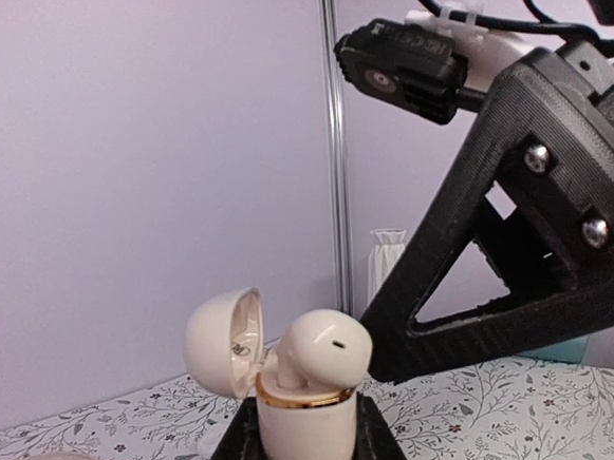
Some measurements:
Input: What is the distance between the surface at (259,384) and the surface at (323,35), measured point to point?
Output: 0.959 m
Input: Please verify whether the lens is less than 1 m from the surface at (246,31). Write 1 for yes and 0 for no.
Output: 1
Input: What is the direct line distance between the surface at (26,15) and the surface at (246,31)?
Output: 0.446 m
